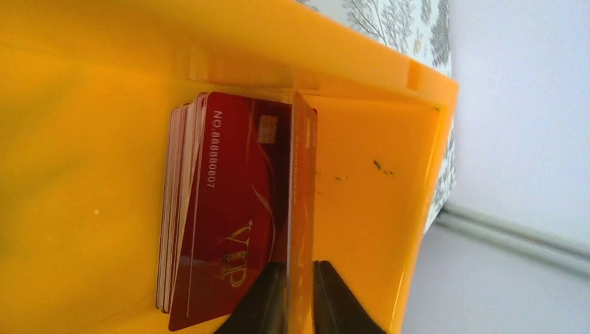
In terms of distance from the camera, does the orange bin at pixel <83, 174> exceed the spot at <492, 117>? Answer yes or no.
no

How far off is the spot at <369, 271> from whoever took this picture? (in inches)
Maybe 4.5 inches.

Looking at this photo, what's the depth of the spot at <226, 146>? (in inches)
About 3.7 inches.

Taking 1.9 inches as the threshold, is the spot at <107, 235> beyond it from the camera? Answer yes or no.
yes

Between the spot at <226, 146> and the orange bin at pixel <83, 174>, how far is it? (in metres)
Looks like 0.049 metres.

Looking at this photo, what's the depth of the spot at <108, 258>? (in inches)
4.3 inches.

